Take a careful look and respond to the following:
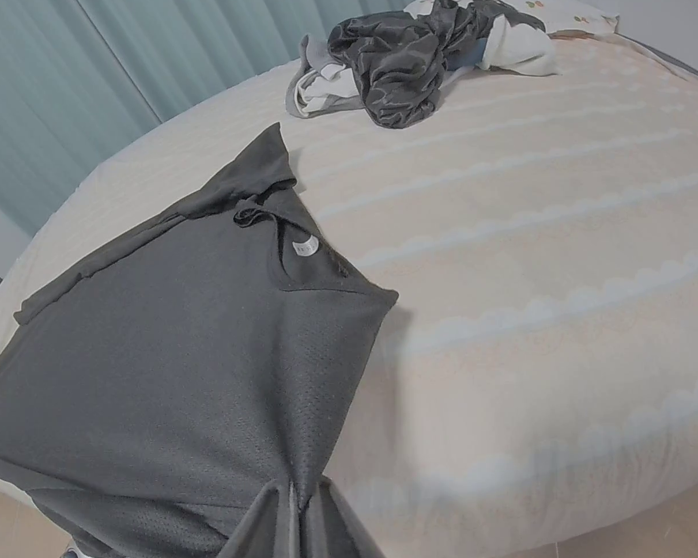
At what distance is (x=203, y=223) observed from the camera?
305mm

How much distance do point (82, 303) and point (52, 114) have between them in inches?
74.97

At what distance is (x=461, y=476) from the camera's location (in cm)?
11.8

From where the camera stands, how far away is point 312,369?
130 mm

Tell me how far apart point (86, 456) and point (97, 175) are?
1.325 metres

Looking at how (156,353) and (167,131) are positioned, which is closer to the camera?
(156,353)

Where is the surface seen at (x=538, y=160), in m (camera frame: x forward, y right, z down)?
(0.260, 0.180, -0.114)

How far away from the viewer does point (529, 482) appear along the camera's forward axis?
11.0 centimetres

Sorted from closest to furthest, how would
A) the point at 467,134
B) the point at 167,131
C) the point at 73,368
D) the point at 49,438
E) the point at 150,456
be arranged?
1. the point at 150,456
2. the point at 49,438
3. the point at 73,368
4. the point at 467,134
5. the point at 167,131

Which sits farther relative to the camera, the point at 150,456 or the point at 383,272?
the point at 383,272

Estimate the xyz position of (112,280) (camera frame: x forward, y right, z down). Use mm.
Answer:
(297, -289, -8)

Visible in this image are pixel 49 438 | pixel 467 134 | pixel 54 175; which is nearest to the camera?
pixel 49 438

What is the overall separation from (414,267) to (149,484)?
224 mm

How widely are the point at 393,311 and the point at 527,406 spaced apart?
0.305ft

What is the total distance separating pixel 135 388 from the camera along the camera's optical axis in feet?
0.576

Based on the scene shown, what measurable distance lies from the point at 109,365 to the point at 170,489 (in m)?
0.141

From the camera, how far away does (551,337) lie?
0.152 meters

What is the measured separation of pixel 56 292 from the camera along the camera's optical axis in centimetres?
32.7

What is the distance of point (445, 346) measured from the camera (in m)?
0.164

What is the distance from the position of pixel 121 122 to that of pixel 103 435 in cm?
191.5

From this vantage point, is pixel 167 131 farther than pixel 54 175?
No

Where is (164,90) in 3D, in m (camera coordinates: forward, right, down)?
(1.287, -0.925, -1.060)

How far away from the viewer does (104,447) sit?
144mm
